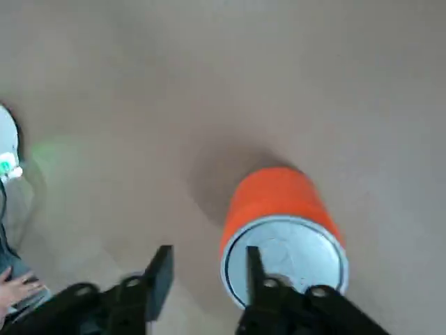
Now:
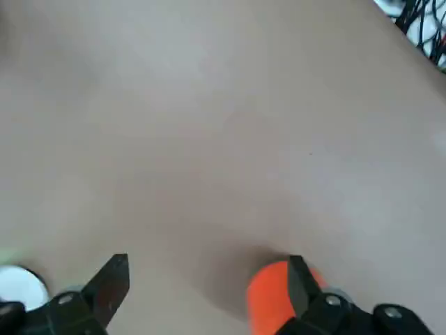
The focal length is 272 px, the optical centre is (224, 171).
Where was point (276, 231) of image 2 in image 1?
[279, 132]
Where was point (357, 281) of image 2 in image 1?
[353, 230]
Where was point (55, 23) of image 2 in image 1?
out of view
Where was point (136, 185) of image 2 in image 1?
[130, 15]
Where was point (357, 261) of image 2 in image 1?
[364, 206]
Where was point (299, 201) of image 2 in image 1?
[321, 102]
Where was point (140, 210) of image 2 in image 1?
[126, 51]
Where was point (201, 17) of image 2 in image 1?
out of view
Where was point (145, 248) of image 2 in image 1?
[119, 101]
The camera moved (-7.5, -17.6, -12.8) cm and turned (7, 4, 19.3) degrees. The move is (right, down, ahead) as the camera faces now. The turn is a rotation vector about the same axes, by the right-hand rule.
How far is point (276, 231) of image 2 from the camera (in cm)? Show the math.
In image 1: (279, 132)
Lens distortion: small
Without the rotation = (279, 132) rotated by (-7, -4, -19.3) degrees = (249, 153)
Parallax in y = 153 - 231 = -78 px
Pixels from centre = 153 - 171 = -18 px
Depth = (focal length · move down - pixels from centre · move ahead) / parallax = (272 · (-17.6) - (-18) · (-12.8)) / (-78) = (-4787.2 - 230.4) / (-78) = -5017.6 / (-78) = 64.3 cm
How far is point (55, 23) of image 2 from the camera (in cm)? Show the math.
In image 1: out of view, so can't triangulate
Depth ≈ 55.8 cm
